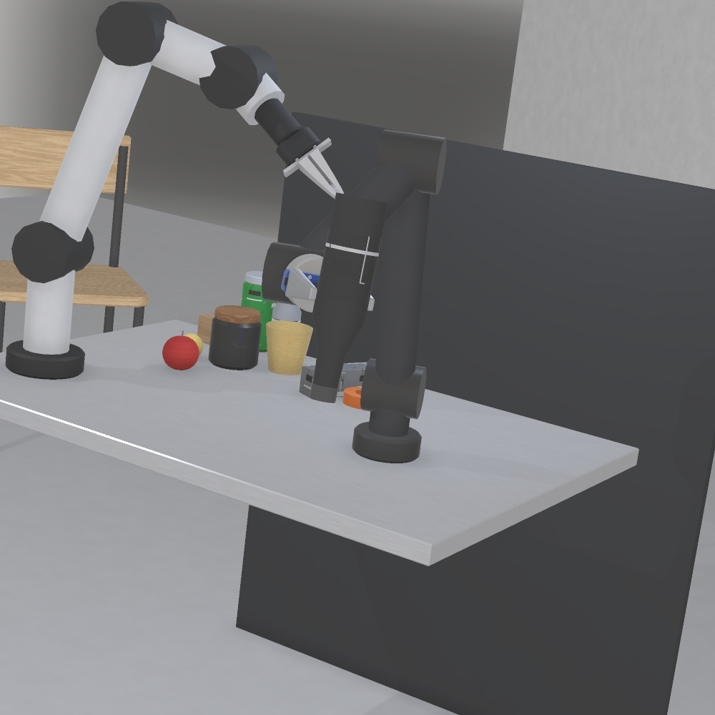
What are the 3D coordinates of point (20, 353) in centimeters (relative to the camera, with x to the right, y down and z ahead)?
(-53.3, -0.6, 255.0)

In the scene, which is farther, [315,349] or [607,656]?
[315,349]

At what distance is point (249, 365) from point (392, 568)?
2.303 feet

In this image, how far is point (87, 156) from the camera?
8.123 ft

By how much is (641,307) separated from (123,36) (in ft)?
3.468

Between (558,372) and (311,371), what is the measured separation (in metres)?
0.582

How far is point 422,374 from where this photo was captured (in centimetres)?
233.4

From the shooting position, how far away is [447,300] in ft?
10.174

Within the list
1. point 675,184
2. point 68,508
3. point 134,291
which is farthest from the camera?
point 134,291

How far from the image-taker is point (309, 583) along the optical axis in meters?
3.379

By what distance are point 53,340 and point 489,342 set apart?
888 millimetres

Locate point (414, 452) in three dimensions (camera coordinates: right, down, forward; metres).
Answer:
(0.083, 0.138, 2.353)

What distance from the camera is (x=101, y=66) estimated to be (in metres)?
2.450

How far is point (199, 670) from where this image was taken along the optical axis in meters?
3.276

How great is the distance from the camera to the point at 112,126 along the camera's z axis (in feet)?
8.087

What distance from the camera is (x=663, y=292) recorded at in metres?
2.858

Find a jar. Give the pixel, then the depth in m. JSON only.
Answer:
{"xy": [235, 337], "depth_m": 2.725}

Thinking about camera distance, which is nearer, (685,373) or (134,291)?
(685,373)
